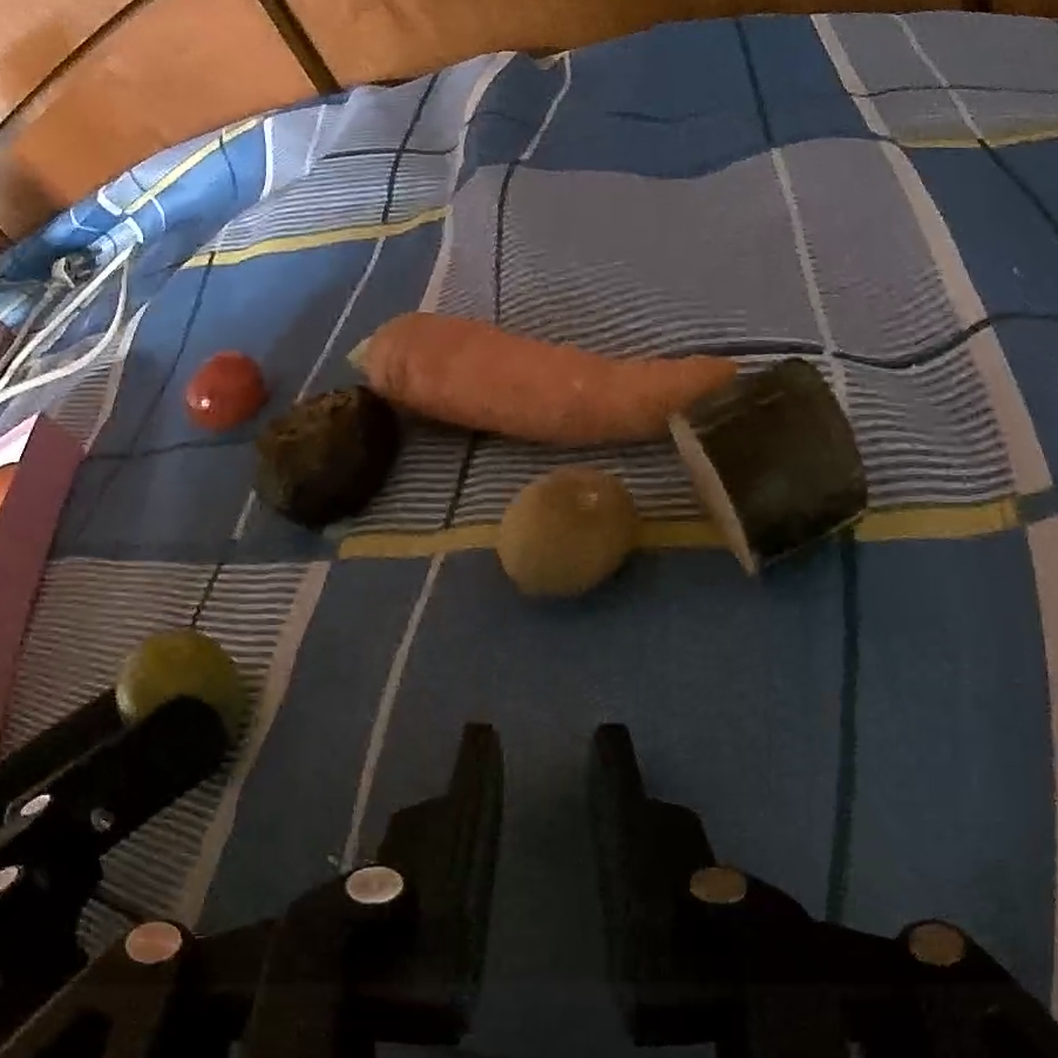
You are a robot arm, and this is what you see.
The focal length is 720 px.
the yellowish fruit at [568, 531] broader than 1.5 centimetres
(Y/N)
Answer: Y.
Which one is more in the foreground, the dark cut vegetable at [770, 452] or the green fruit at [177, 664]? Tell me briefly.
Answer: The dark cut vegetable is closer.
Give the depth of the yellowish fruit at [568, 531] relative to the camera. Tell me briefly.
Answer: 13.8 centimetres.
